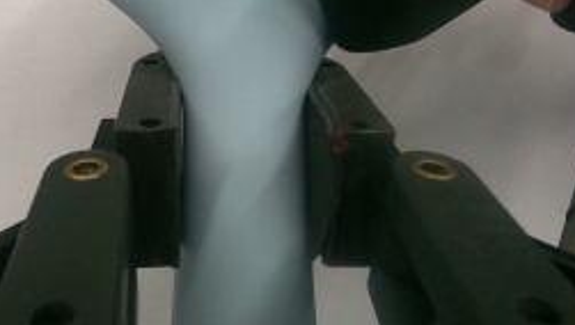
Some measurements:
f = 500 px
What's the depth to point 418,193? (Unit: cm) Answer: 7.5 cm
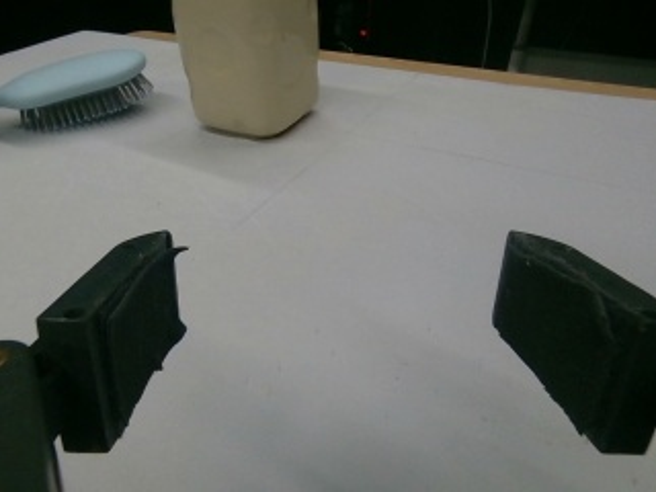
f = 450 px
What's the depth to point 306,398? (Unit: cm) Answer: 16.0 cm
